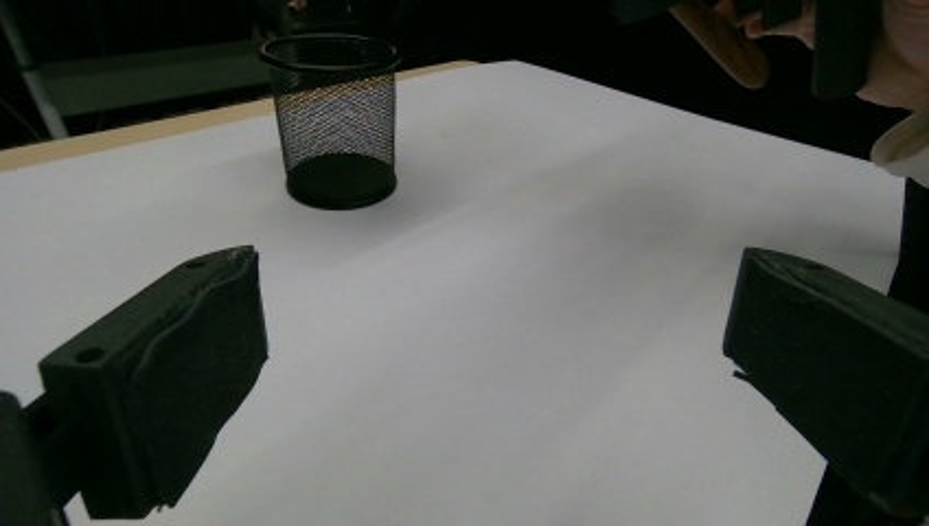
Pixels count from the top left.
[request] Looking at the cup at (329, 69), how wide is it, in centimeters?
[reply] about 7.6 cm
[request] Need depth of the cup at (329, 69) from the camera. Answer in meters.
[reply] about 0.274 m
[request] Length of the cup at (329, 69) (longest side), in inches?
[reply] about 5.1 in
